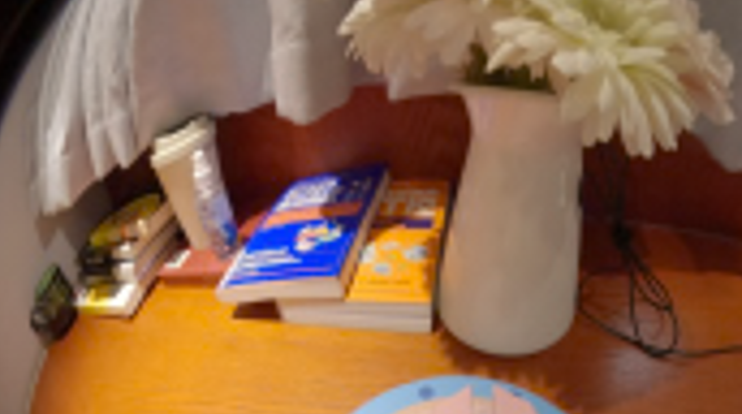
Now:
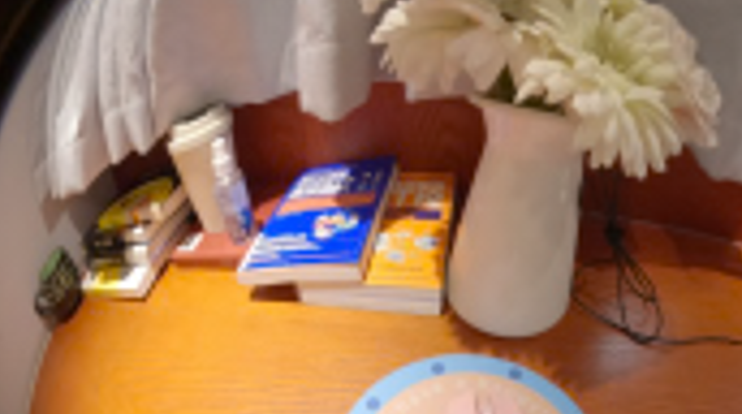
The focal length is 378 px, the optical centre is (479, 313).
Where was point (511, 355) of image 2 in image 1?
[509, 376]
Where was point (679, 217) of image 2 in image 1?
[692, 219]
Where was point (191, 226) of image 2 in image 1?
[179, 243]
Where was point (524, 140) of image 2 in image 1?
[513, 128]
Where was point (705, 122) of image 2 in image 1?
[718, 92]
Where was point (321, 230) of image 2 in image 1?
[303, 243]
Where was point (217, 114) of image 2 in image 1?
[199, 125]
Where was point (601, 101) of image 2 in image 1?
[590, 60]
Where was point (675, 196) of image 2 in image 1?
[686, 195]
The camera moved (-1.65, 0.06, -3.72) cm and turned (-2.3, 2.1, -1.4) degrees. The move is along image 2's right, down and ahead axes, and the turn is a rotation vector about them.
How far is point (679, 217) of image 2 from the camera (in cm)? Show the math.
Same point in image 1: (692, 219)
Lens distortion: too large to triangulate
Depth by eye ≈ 51.6 cm
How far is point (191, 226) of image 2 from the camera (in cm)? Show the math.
Same point in image 1: (179, 243)
Lens distortion: too large to triangulate
Depth by eye ≈ 40.7 cm
